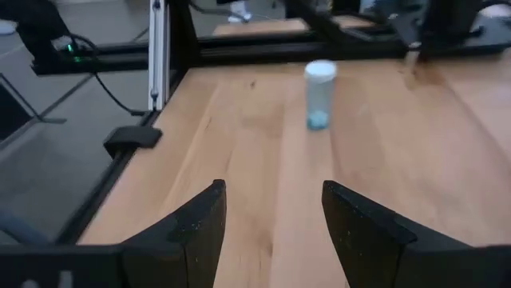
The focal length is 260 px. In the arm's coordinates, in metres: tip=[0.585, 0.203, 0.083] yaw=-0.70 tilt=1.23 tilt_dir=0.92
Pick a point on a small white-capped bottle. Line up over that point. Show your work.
Small white-capped bottle: at (320, 94)
Going straight down, the gripper lands at: (287, 274)
Offset right in the image ≈ 0.043 m
Offset up in the image ≈ 0.135 m
Image right, in the arm's axes = (cos(yaw), sin(yaw)) = (cos(-0.70), sin(-0.70)) = (0.765, -0.644)
Image up, in the arm's axes = (-sin(yaw), cos(yaw)) = (0.644, 0.765)
Move = offset right * image right + offset up * image up = 0.043 * (0.765, -0.644) + 0.135 * (0.644, 0.765) = (0.120, 0.076) m
Goal = tip + move = (0.585, 0.203) + (0.120, 0.076) = (0.705, 0.279) m
Distance to move = sqrt(0.120^2 + 0.076^2) = 0.142 m
Lined up before the move (within 0.02 m)? 0.142 >= 0.02, so no
